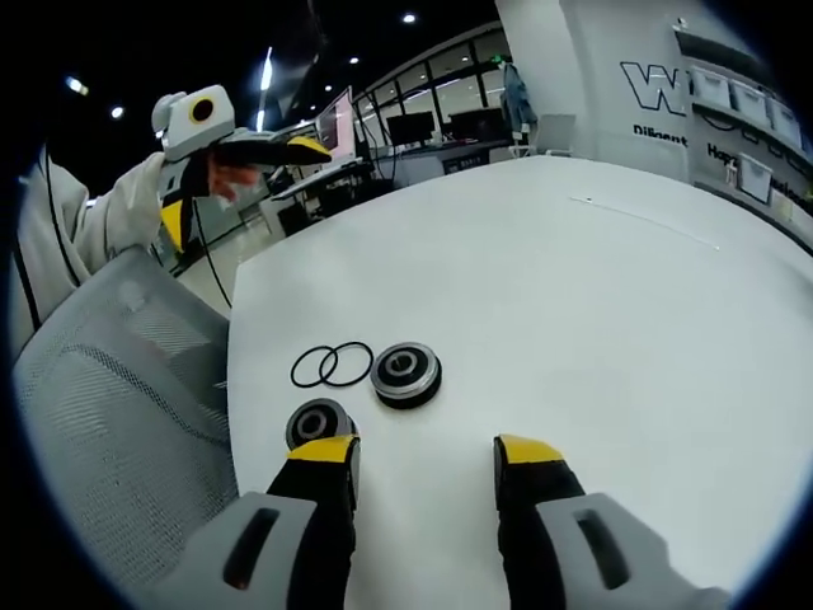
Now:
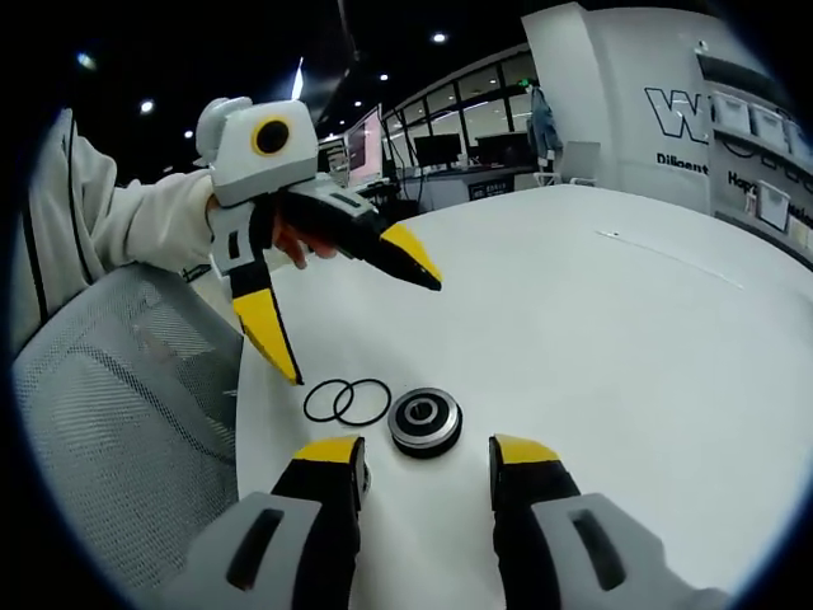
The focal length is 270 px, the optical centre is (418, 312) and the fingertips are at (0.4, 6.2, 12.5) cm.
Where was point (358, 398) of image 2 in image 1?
[342, 361]
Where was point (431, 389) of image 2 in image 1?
[410, 343]
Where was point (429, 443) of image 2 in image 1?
[410, 393]
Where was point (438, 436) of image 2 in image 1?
[419, 385]
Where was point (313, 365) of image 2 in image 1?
[296, 335]
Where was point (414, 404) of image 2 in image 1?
[395, 358]
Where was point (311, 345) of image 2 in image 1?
[293, 316]
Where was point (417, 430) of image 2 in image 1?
[398, 381]
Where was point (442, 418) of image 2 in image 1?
[422, 368]
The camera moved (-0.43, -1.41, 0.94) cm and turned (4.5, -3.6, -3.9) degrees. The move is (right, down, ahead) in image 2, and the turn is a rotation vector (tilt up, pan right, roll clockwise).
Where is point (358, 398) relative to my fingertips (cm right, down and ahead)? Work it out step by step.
Same point in image 1: (342, 361)
Lens distortion: too large to triangulate
Depth by eye ≈ 18.9 cm
Right of the camera ≈ -4.4 cm
Down from the camera ≈ 6.4 cm
Offset = (right, down, depth) - fingertips = (-4.4, 6.4, 18.9) - (0.4, 6.2, 12.5) = (-4.8, 0.2, 6.4) cm
Between the fingers? no
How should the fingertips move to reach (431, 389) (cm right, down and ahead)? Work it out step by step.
Same point in image 1: (410, 343)
Lens distortion: too large to triangulate
Depth by eye ≈ 16.0 cm
Right of the camera = (x - centre x) * depth / focal length = (431 - 418) * 16.0 / 270 = 0.8 cm
Down from the camera = (y - centre y) * depth / focal length = (389 - 312) * 16.0 / 270 = 4.6 cm
Offset = (right, down, depth) - fingertips = (0.8, 4.6, 16.0) - (0.4, 6.2, 12.5) = (0.4, -1.6, 3.5) cm
Between the fingers? no
